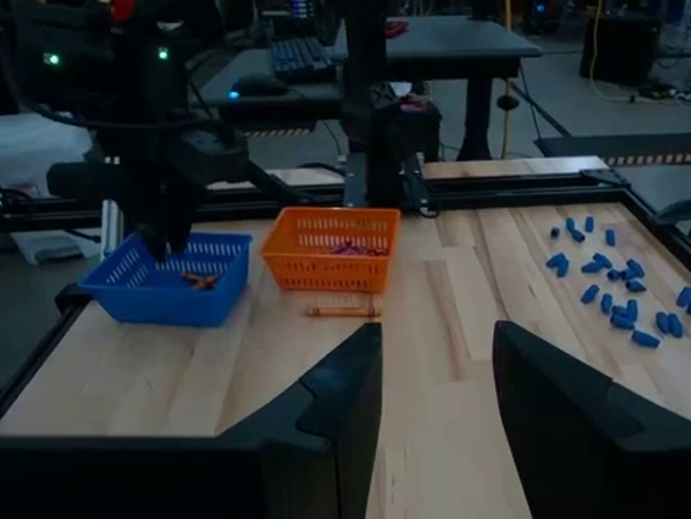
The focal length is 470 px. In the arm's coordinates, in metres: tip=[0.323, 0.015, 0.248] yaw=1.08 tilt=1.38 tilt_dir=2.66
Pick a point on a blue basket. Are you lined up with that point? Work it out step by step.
Blue basket: pixel (172, 307)
Where the gripper would land if it went straight down: below the picture
Offset right in the picture: about -0.242 m
Offset up in the picture: about 0.304 m
Picture right, in the arm's axes = (cos(yaw), sin(yaw)) = (cos(1.08), sin(1.08)) = (0.471, 0.882)
Picture up, in the arm's axes = (-sin(yaw), cos(yaw)) = (-0.882, 0.471)
Move = offset right * picture right + offset up * picture up = -0.242 * (0.471, 0.882) + 0.304 * (-0.882, 0.471) = (-0.382, -0.070) m
New position = tip + move = (0.323, 0.015) + (-0.382, -0.070) = (-0.059, -0.055) m
Length of the move = sqrt((-0.382)^2 + (-0.070)^2) = 0.388 m
Lined up (within 0.02 m)? 0.388 >= 0.02, so no
